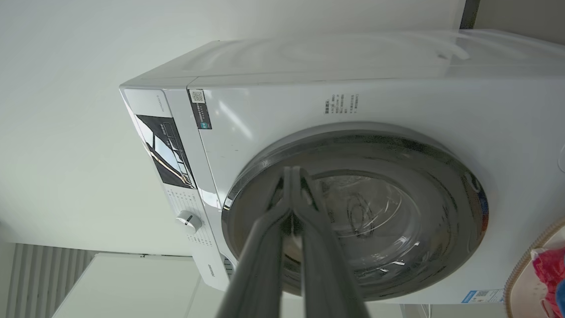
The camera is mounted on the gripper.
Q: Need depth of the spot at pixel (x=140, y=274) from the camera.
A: ~164.1 centimeters
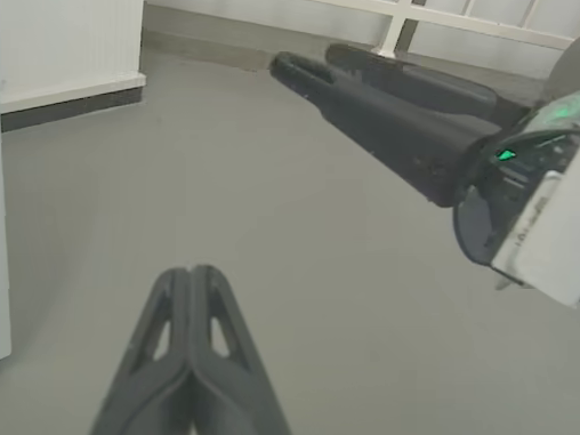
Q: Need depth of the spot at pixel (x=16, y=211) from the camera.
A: ~95.2 centimeters
